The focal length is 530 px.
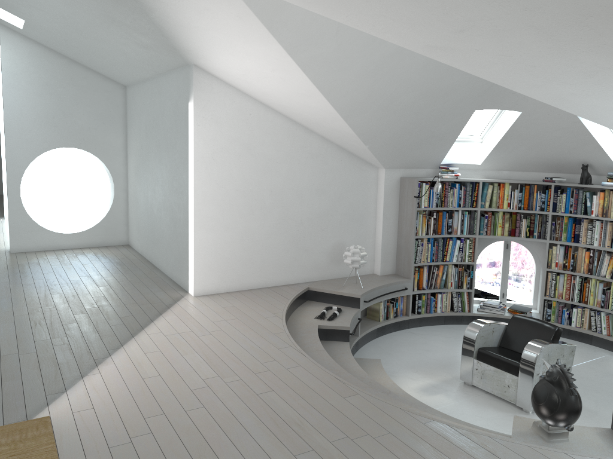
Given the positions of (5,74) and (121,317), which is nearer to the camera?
(121,317)

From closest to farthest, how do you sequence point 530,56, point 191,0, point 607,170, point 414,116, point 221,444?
1. point 530,56
2. point 221,444
3. point 191,0
4. point 414,116
5. point 607,170

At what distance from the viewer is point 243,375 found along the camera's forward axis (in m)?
4.10

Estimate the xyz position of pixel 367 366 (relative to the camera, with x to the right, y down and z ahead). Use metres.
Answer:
(0.64, 1.61, 5.57)

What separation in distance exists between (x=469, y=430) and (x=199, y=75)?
173 inches

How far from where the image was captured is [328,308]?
629 cm

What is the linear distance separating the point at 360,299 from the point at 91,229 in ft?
15.7

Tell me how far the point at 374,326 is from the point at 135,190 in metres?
4.29

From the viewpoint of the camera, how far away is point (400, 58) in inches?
191

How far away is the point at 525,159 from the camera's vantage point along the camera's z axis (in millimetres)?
7137

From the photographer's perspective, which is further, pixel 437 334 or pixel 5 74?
pixel 5 74

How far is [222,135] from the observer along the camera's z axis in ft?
19.8

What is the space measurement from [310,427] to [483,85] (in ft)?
13.3

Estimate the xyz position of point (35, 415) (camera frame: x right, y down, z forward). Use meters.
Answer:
(-1.75, 1.31, 3.43)

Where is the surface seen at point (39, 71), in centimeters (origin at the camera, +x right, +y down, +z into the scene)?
(-400, -214, 796)

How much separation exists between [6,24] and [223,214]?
4465 mm

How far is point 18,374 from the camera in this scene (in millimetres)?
4010

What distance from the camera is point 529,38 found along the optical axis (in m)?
2.80

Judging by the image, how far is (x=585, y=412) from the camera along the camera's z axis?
16.7ft

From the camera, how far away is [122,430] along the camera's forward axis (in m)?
3.29

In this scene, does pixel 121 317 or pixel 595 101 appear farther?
pixel 121 317

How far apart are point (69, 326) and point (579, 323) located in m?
6.15

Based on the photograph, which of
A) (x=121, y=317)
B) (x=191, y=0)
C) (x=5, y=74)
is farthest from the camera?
(x=5, y=74)
